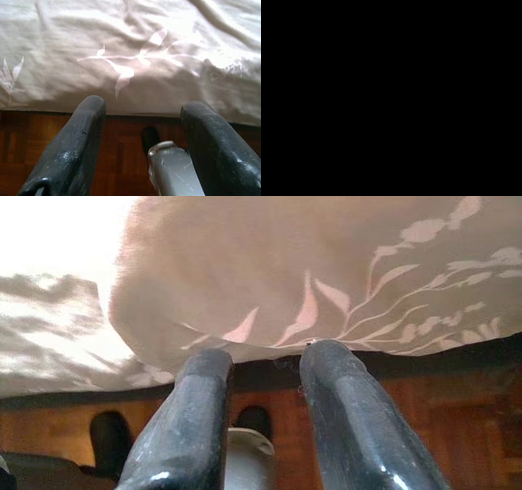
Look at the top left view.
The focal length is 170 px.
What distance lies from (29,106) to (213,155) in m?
0.284

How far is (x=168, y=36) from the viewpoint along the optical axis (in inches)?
9.90

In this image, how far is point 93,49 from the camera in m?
0.253

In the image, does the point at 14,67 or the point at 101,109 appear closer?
the point at 101,109

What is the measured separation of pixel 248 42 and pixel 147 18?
0.508 feet

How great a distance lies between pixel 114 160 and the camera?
29.21 inches

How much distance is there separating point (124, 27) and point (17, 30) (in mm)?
170

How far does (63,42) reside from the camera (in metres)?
0.255

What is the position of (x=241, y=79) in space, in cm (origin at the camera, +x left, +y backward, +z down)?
(-16.5, -24.5, -2.8)

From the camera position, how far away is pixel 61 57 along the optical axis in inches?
9.98

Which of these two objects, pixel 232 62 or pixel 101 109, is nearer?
pixel 101 109

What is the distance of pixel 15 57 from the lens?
256mm

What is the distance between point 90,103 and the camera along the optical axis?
86 millimetres

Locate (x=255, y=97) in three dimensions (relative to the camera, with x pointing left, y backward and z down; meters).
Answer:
(-0.193, -0.254, -0.001)

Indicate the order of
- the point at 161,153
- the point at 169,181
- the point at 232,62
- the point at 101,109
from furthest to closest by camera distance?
the point at 161,153 → the point at 232,62 → the point at 169,181 → the point at 101,109

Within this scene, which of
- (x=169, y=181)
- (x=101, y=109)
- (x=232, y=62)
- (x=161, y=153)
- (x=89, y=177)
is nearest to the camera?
(x=89, y=177)

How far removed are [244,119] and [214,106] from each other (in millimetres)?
61

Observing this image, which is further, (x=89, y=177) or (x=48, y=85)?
(x=48, y=85)

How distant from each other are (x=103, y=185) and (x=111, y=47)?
679 mm

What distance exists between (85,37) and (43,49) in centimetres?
6.7

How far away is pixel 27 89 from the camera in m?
0.257

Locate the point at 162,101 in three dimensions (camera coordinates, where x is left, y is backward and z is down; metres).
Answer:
(-0.047, -0.256, 0.004)

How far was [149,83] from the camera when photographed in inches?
9.73
